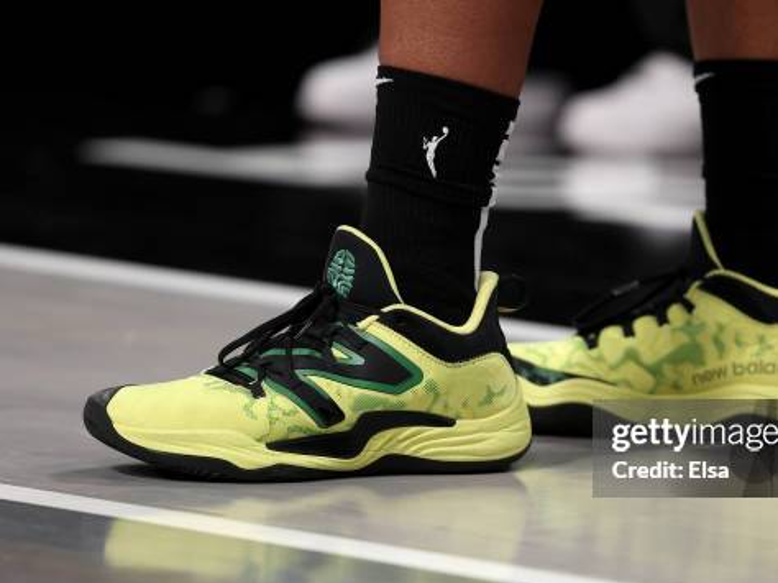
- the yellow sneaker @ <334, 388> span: 0.29 metres
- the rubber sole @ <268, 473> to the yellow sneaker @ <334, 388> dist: 0.07 metres
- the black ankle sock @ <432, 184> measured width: 0.08 metres
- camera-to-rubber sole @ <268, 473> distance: 2.09 metres
